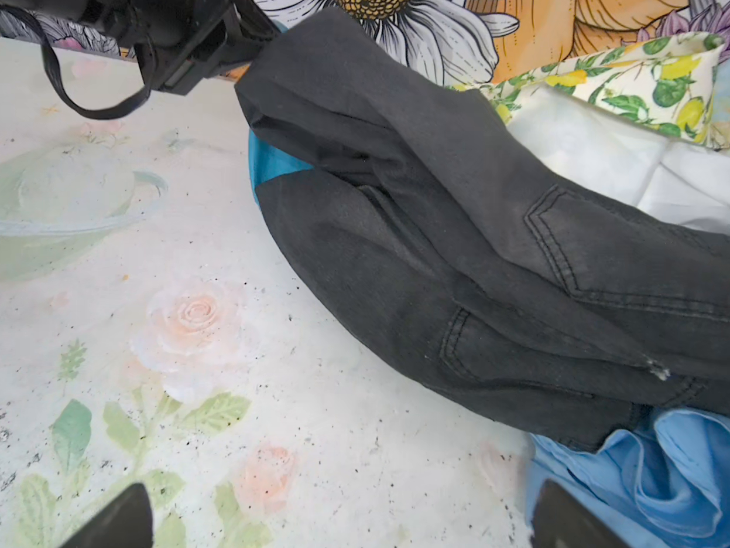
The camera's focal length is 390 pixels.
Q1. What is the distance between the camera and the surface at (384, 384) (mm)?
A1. Maybe 328 mm.

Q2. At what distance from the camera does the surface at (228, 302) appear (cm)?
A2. The camera is 36.3 cm from the surface at (228, 302).

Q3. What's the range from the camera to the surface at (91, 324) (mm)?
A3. 347 mm or so.

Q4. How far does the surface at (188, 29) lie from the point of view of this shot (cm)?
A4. The surface at (188, 29) sits about 23.4 cm away.

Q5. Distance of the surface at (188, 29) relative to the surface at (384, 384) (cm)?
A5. The distance is about 27.3 cm.

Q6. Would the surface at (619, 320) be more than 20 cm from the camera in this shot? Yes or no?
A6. Yes

